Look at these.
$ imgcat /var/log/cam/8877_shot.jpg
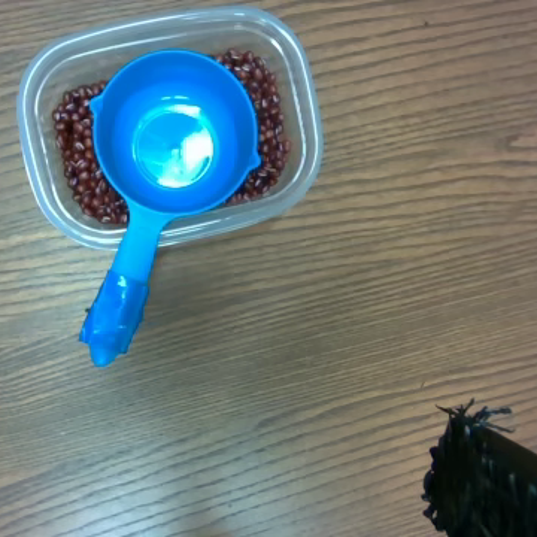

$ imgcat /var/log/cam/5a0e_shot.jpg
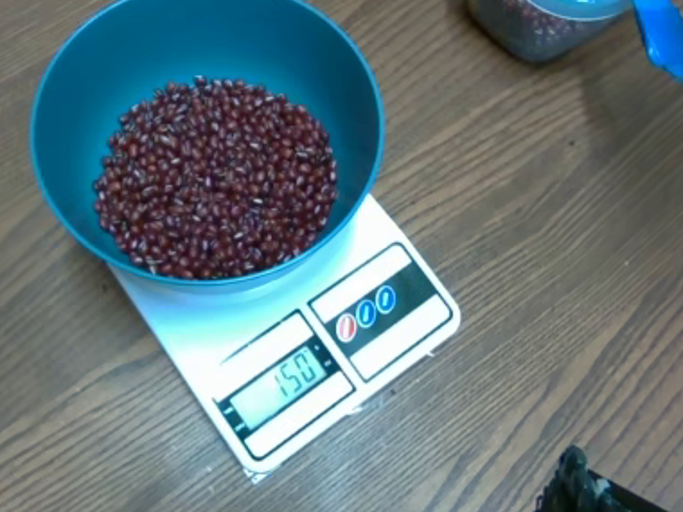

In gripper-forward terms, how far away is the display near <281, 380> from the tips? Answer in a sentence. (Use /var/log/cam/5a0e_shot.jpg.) It's 19.4 centimeters.
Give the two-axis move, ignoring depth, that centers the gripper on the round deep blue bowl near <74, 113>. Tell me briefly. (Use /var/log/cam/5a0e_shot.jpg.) Roughly 10.3 centimeters to the left and 1.9 centimeters up.
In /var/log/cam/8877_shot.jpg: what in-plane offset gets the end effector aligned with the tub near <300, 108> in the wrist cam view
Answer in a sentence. The move is 5.1 centimeters to the right and 3.9 centimeters up.
